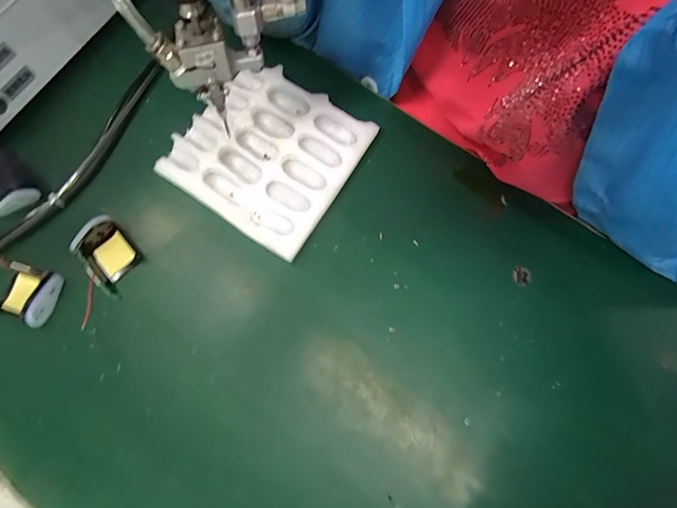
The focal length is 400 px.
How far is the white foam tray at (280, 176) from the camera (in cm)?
32.3
